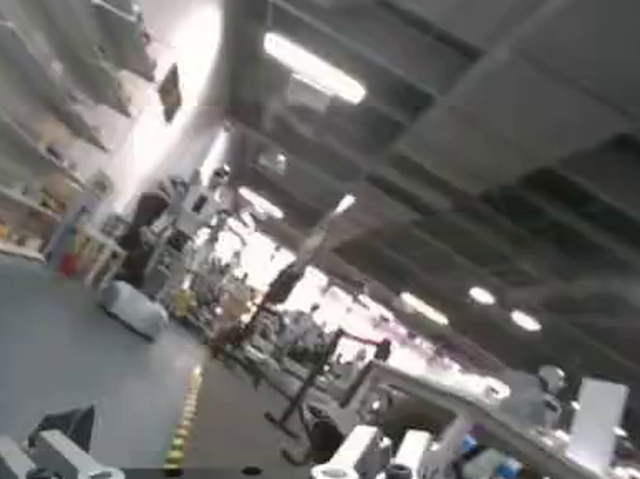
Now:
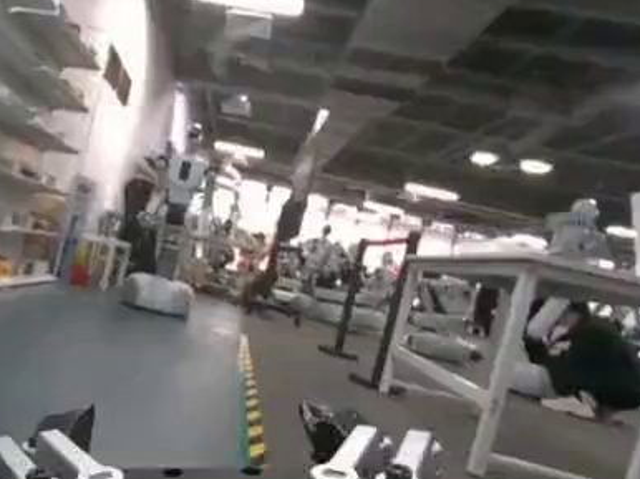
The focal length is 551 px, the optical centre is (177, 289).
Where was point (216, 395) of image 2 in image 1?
[148, 422]
